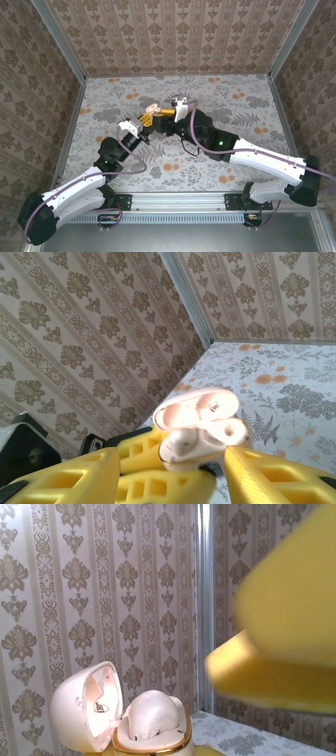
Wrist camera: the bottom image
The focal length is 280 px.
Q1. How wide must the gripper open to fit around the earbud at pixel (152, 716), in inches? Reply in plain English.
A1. The earbud at pixel (152, 716) is roughly 0.6 inches across.

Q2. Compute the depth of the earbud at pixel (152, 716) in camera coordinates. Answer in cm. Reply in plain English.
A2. In camera coordinates, the earbud at pixel (152, 716) has a depth of 7.5 centimetres.

